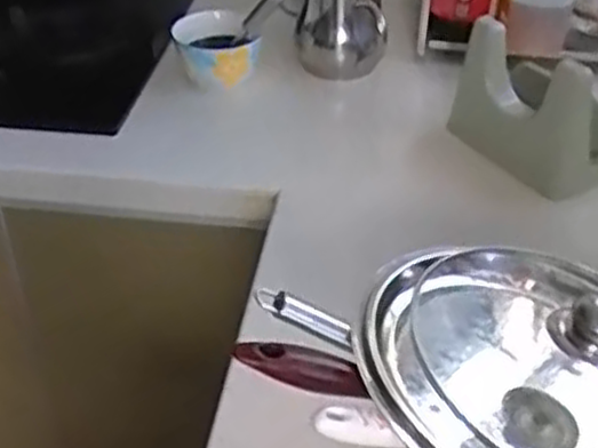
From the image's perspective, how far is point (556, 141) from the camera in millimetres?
871

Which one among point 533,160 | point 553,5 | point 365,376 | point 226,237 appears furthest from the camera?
point 226,237

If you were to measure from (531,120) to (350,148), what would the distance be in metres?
0.300

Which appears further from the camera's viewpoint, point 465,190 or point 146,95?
point 146,95

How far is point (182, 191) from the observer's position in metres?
0.925

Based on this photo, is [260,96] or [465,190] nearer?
[465,190]

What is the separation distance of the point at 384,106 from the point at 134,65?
0.344m

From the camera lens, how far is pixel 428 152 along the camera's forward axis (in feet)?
3.113

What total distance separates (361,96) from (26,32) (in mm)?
438

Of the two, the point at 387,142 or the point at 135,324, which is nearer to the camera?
the point at 387,142

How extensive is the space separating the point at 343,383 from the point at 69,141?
55.3 cm

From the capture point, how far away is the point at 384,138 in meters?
1.121

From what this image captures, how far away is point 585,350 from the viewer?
0.533m

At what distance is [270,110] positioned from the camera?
3.576 ft

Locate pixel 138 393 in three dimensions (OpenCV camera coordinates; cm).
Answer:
(-27.9, 29.5, 147.4)

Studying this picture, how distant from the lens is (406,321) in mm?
565

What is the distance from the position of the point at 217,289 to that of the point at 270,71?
416mm

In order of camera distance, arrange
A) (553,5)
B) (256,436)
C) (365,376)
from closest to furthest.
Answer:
(365,376), (256,436), (553,5)

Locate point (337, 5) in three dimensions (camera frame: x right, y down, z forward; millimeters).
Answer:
(46, -260, 1005)

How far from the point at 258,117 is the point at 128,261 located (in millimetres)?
365

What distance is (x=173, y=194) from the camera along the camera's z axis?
92.9cm

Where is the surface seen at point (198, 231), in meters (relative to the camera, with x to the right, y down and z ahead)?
(-0.151, 0.011, 1.270)

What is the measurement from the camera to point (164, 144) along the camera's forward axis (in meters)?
0.972
